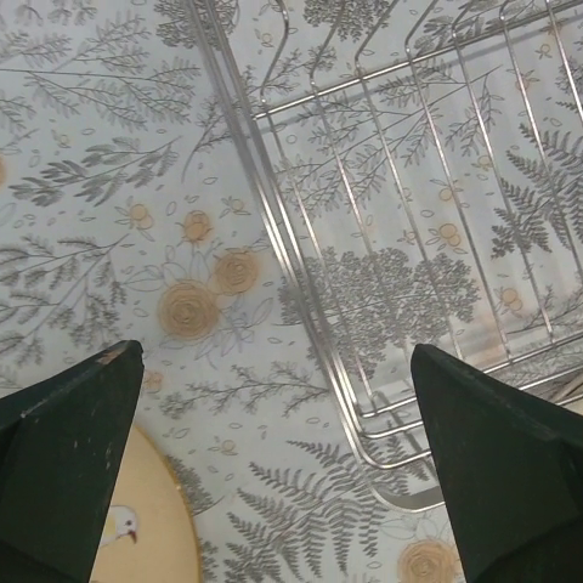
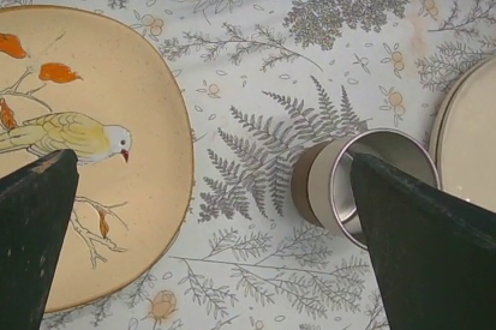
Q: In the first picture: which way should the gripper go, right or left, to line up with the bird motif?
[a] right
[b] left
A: [b]
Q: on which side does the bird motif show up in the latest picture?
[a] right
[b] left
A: [b]
